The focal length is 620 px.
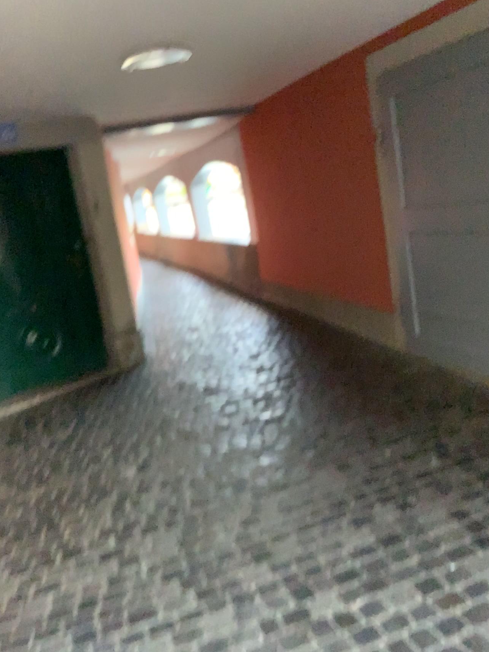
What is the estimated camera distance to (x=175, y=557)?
8.09 feet

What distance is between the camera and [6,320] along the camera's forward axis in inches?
187

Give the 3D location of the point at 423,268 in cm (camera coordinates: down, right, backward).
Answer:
(-37, 115, -394)

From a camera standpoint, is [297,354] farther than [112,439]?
Yes

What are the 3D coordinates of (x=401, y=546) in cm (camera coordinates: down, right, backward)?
(81, 58, -230)

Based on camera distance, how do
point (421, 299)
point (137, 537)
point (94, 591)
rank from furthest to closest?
point (421, 299), point (137, 537), point (94, 591)

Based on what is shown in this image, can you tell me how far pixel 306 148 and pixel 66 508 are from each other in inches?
132

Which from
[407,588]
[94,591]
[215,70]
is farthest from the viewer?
[215,70]

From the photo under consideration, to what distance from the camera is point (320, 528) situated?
98.0 inches

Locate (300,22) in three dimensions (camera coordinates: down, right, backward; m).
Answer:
(-1.55, 0.29, -3.15)

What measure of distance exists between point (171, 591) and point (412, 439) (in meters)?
1.48

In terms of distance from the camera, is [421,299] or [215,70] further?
[421,299]

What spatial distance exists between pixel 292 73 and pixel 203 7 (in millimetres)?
1941

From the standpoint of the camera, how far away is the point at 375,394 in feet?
12.5

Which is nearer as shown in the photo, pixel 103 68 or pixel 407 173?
pixel 103 68

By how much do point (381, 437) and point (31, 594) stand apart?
5.93 ft

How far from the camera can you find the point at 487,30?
118 inches

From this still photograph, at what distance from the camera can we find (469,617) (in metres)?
1.92

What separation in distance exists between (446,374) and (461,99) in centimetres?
164

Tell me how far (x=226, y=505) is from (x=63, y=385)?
2534 millimetres

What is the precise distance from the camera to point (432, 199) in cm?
367

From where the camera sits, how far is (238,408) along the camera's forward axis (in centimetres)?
399

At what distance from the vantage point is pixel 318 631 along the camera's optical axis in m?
1.94
